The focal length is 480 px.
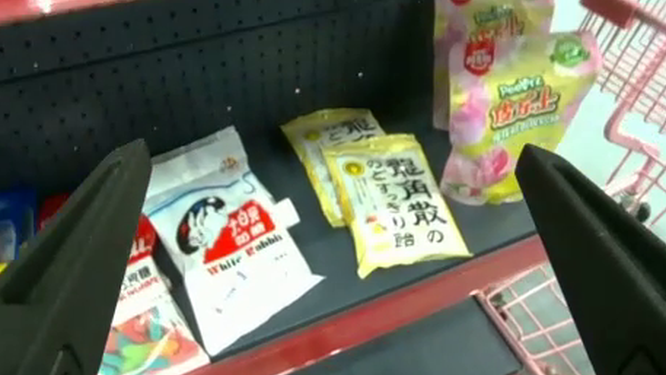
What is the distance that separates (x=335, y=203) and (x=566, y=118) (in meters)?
0.283

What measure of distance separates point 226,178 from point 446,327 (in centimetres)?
56.7

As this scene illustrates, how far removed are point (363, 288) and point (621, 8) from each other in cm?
42.7

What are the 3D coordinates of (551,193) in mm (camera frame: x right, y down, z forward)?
(52, 1, 119)

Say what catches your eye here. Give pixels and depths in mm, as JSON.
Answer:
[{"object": "pouches", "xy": [398, 194], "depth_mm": 579}]

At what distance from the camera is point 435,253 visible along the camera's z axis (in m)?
0.545

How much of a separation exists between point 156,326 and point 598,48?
54.4 cm

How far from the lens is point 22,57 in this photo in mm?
458

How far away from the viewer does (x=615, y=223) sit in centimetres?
10.4

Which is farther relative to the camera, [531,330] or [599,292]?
[531,330]

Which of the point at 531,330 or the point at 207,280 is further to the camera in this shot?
the point at 531,330

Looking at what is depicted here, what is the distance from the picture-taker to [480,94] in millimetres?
520

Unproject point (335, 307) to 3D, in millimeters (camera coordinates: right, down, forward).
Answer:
(1, 126, 509)

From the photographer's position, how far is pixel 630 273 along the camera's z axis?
0.091 m

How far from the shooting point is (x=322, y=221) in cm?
57.4

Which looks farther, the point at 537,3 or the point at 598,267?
the point at 537,3

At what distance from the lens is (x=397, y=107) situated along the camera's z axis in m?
0.725

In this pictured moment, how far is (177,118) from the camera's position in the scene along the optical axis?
23.06 inches
